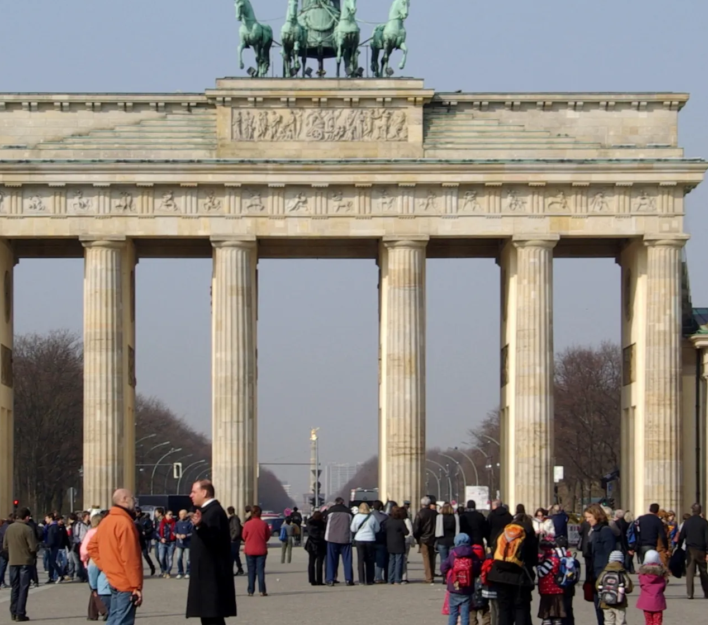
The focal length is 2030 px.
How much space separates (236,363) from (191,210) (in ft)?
18.0

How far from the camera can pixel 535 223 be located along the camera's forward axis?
69811 millimetres

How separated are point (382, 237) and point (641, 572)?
1820 inches

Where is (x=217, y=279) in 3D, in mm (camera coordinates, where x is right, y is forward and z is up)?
(-4707, 69844, 1129)

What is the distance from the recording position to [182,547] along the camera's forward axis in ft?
154

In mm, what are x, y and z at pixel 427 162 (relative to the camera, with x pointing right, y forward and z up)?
(2526, 69396, 5140)

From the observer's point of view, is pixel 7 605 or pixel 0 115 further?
pixel 0 115

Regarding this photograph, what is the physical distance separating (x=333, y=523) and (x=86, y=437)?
90.1 ft

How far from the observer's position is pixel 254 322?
235 ft

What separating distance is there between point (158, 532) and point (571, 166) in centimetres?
2428

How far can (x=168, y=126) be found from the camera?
70.1 meters

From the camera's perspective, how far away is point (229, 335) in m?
70.1

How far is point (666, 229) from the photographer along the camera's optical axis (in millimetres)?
69723

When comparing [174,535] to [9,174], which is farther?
[9,174]

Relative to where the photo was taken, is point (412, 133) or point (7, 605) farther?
point (412, 133)

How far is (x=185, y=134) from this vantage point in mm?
70141

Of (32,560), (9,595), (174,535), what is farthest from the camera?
(174,535)

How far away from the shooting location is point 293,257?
75889 millimetres

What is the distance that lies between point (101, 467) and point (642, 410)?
18779 mm

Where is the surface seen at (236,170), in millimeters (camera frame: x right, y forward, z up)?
(-4029, 69444, 4865)

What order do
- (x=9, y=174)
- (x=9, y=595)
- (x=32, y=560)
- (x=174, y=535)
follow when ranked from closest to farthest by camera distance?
(x=32, y=560) → (x=9, y=595) → (x=174, y=535) → (x=9, y=174)

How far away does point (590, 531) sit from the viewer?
92.4 feet

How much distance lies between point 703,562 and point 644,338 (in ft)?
111
